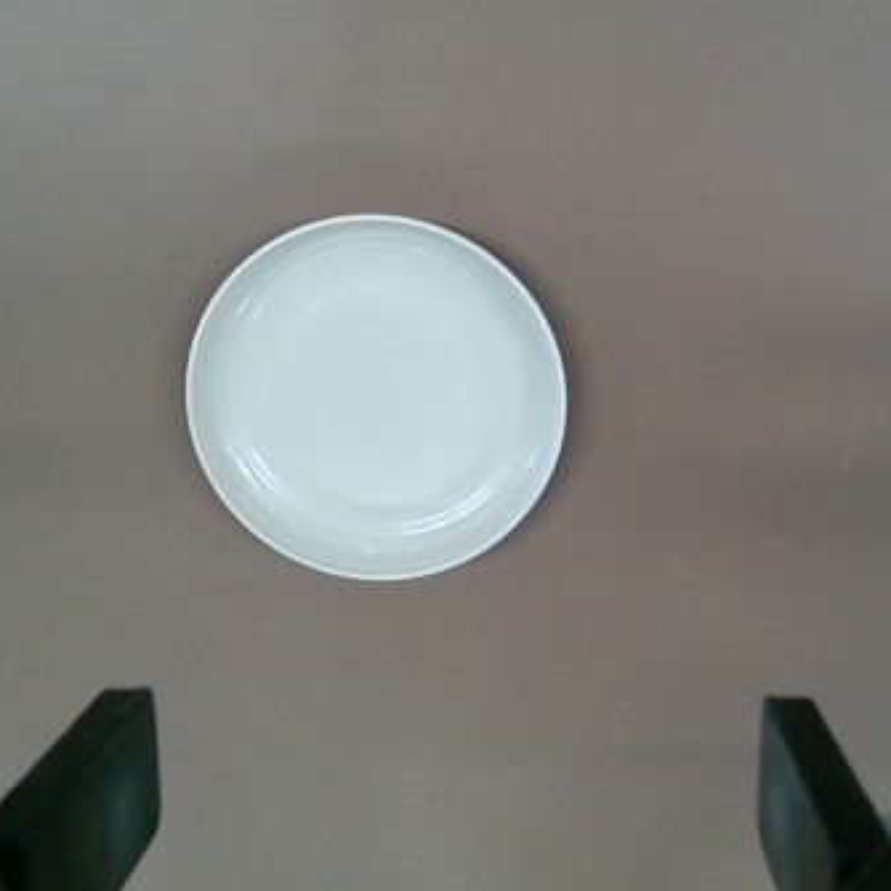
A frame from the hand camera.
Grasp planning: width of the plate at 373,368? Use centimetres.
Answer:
Around 19.9 centimetres across.
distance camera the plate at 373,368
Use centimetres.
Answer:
Roughly 55.7 centimetres.
